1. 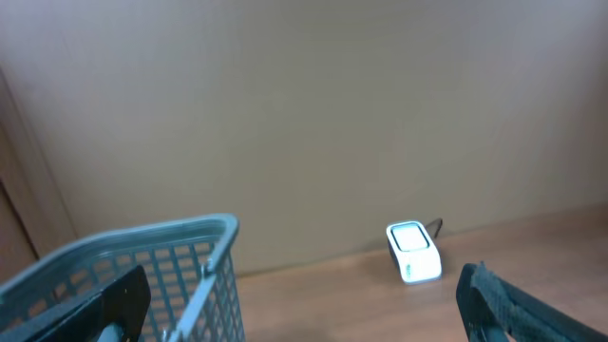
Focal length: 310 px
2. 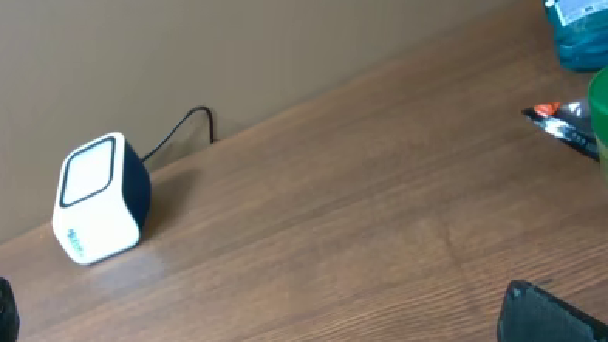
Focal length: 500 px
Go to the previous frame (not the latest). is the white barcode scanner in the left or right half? right
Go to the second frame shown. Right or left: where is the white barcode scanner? left
